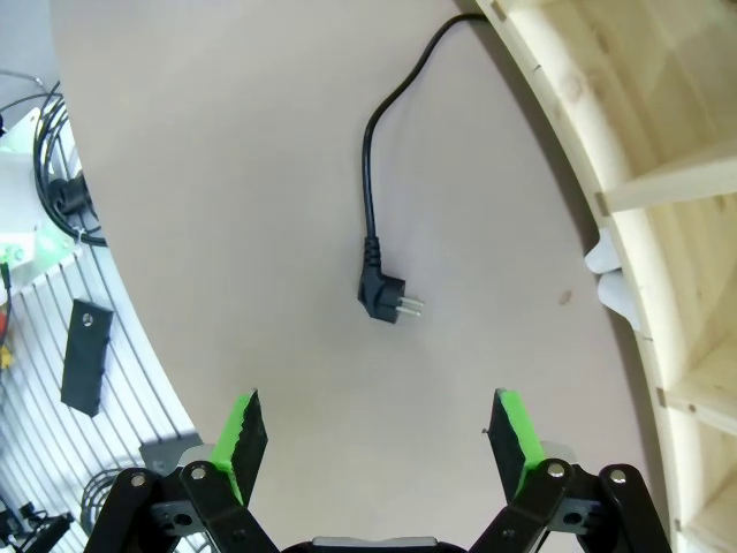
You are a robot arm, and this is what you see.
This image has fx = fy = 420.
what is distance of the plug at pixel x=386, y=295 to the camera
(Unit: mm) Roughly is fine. Looks like 315 millimetres.
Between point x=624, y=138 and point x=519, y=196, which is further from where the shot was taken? Point x=519, y=196 lies farther out.
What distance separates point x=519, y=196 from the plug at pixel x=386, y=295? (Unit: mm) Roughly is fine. It comes to 155 millimetres.
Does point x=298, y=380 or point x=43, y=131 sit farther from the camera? The more distant is point x=43, y=131.
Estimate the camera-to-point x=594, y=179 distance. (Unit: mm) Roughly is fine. That's 293 millimetres.
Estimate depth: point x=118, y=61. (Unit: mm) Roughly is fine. Looks like 316 millimetres.
